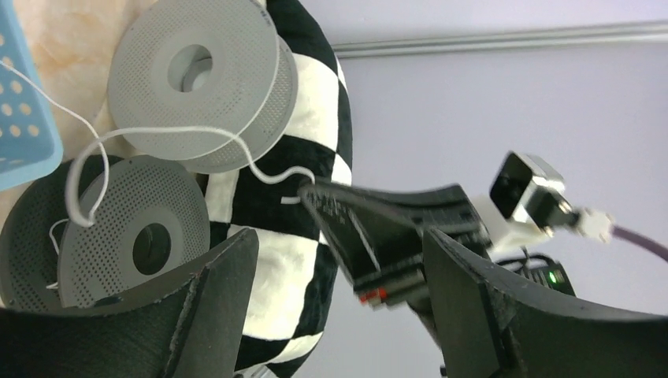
> Which side of the spool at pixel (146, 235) would you tap to send it away from the middle of the picture, left or right?
right
> Which answer, left or right, is the true side of the gripper where the spool sits in the camera view?
left
